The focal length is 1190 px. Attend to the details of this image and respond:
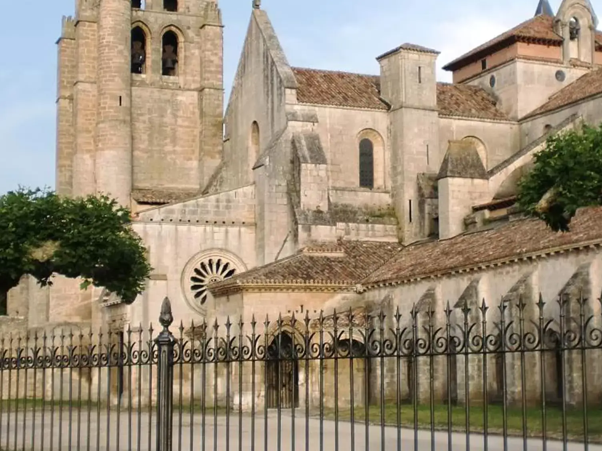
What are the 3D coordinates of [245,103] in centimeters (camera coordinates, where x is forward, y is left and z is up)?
(4877, 224, 501)

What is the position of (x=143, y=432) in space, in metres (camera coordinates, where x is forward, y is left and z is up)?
(22.30, 2.90, -3.84)

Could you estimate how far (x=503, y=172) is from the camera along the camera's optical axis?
41.1 meters

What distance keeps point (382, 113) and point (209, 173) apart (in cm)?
1073

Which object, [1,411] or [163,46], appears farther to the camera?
[163,46]

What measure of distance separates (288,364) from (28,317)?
25961mm

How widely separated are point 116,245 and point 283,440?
566cm

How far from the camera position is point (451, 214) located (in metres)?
40.0

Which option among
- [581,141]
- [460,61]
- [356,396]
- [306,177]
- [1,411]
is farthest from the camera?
[460,61]

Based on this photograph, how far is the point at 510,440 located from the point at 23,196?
9.59 metres

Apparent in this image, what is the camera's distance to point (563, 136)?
14927mm

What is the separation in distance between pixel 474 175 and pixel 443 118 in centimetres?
519

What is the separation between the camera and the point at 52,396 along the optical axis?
1051 cm

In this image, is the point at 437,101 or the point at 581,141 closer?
the point at 581,141

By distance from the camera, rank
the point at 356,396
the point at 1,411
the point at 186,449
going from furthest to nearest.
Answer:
the point at 356,396 → the point at 186,449 → the point at 1,411

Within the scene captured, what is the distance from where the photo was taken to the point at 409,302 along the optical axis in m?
35.7

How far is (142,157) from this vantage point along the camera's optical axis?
51.9 m

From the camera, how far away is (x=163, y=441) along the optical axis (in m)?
8.98

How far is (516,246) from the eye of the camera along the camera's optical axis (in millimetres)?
31508

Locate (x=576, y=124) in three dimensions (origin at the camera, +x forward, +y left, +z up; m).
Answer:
(40.60, -9.53, 3.52)

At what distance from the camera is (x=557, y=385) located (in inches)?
1200

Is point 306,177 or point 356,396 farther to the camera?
point 306,177

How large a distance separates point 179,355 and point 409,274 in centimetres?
2647
